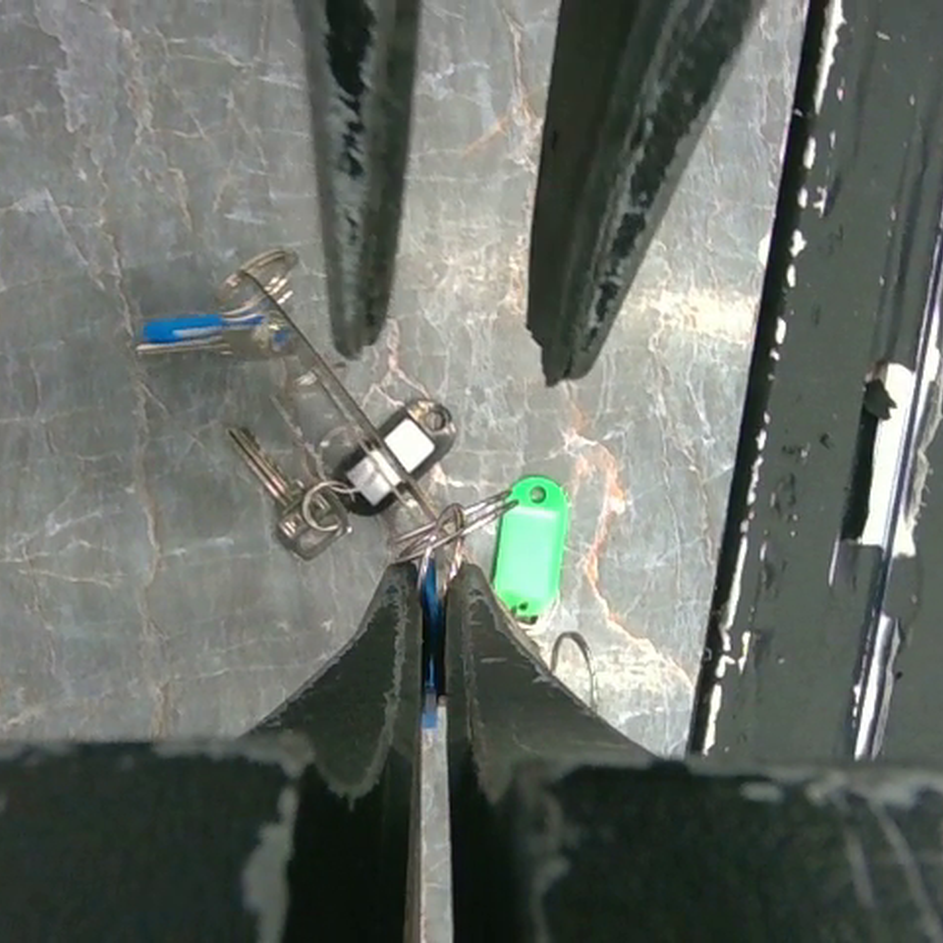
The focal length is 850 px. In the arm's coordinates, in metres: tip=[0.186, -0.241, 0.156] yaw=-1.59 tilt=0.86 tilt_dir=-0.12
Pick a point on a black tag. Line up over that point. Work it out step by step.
Black tag: pixel (411, 441)
Going straight down, the gripper lands at: (388, 516)
Offset right in the image ~ 0.008 m
Offset up in the image ~ 0.026 m
Image right, in the arm's axes = (cos(yaw), sin(yaw)) = (cos(-1.59), sin(-1.59)) = (-0.019, -1.000)
Image up, in the arm's axes = (-sin(yaw), cos(yaw)) = (1.000, -0.019)
Move = offset right * image right + offset up * image up = 0.008 * (-0.019, -1.000) + 0.026 * (1.000, -0.019) = (0.026, -0.008) m
Target = tip + move = (0.186, -0.241) + (0.026, -0.008) = (0.212, -0.249) m
Distance to move = sqrt(0.026**2 + (-0.008)**2) = 0.027 m
Lined up before moving (within 0.02 m)? 0.027 >= 0.02, so no
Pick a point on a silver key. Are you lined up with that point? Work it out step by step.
Silver key: pixel (279, 496)
Going straight down, the gripper lands at: (388, 516)
Offset right in the image ~ -0.037 m
Offset up in the image ~ 0.008 m
Image right, in the arm's axes = (cos(yaw), sin(yaw)) = (cos(-1.59), sin(-1.59)) = (-0.019, -1.000)
Image up, in the arm's axes = (-sin(yaw), cos(yaw)) = (1.000, -0.019)
Move = offset right * image right + offset up * image up = -0.037 * (-0.019, -1.000) + 0.008 * (1.000, -0.019) = (0.009, 0.037) m
Target = tip + move = (0.186, -0.241) + (0.009, 0.037) = (0.195, -0.204) m
Distance to move = sqrt(0.009**2 + 0.037**2) = 0.038 m
Lined up (within 0.02 m)? 0.038 >= 0.02, so no
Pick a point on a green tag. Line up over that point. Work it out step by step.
Green tag: pixel (529, 547)
Going straight down, the gripper lands at: (388, 516)
Offset right in the image ~ 0.050 m
Offset up in the image ~ -0.011 m
Image right, in the arm's axes = (cos(yaw), sin(yaw)) = (cos(-1.59), sin(-1.59)) = (-0.019, -1.000)
Image up, in the arm's axes = (-sin(yaw), cos(yaw)) = (1.000, -0.019)
Move = offset right * image right + offset up * image up = 0.050 * (-0.019, -1.000) + (-0.011) * (1.000, -0.019) = (-0.012, -0.050) m
Target = tip + move = (0.186, -0.241) + (-0.012, -0.050) = (0.174, -0.291) m
Distance to move = sqrt((-0.012)**2 + (-0.050)**2) = 0.051 m
Lined up before moving (within 0.02 m)? 0.051 >= 0.02, so no
